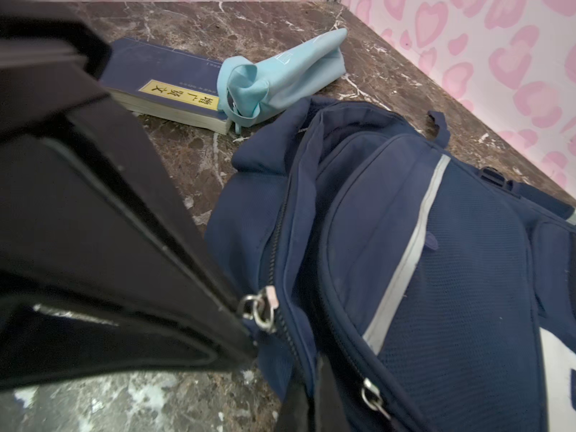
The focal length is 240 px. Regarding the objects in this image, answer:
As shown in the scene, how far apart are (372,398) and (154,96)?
1.104ft

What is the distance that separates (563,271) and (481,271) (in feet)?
0.336

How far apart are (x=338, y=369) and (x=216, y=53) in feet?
1.428

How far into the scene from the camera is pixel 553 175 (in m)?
0.363

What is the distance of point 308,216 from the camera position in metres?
0.126

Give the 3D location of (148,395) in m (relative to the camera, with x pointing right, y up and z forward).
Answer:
(-0.090, -0.109, 0.167)

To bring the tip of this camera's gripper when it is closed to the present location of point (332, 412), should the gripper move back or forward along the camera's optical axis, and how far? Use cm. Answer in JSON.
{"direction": "back", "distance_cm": 3.0}

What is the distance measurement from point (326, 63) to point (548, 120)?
0.368 m

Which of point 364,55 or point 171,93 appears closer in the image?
point 171,93

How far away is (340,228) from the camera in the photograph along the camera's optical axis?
0.140 meters

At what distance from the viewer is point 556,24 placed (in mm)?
319

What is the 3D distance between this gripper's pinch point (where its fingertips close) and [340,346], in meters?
0.025

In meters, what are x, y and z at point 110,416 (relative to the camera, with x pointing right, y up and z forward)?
(-0.109, -0.116, 0.160)

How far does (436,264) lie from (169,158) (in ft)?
0.884

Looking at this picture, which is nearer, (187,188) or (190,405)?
(190,405)

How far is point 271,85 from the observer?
0.253 m

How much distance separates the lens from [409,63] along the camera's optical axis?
1.572 ft

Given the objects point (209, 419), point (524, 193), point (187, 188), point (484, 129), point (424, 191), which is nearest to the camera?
point (209, 419)

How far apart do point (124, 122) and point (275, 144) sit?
0.375ft

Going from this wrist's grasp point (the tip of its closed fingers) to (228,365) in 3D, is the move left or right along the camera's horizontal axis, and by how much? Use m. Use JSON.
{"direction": "left", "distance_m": 0.027}

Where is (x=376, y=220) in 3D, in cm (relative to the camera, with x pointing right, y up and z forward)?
(5.9, -0.3, 15.6)

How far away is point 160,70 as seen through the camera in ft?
1.072

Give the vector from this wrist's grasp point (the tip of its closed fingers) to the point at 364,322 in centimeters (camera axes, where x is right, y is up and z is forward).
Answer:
(3.2, 0.0, 2.6)

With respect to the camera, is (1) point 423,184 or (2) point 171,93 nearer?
(1) point 423,184

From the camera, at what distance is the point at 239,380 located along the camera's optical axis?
0.175m

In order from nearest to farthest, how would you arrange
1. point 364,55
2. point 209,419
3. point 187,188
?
point 209,419 → point 187,188 → point 364,55

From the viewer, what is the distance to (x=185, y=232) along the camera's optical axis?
0.070 meters
